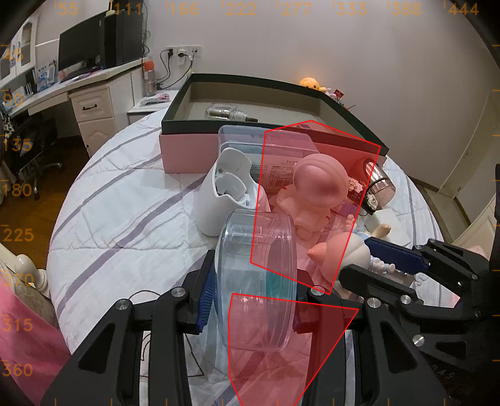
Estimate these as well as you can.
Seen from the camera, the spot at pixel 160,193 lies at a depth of 0.168 m.
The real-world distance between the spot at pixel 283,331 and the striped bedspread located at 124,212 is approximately 0.152 m.
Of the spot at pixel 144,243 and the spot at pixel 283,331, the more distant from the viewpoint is the spot at pixel 144,243.
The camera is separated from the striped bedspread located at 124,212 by 0.145 m.
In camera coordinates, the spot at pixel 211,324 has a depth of 0.102 m.
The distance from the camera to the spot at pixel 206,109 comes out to 0.301 m.
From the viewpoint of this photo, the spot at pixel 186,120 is 0.153 m away.
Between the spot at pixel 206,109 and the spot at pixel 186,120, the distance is 0.176 m.
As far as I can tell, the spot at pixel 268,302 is 0.072 m from the camera.
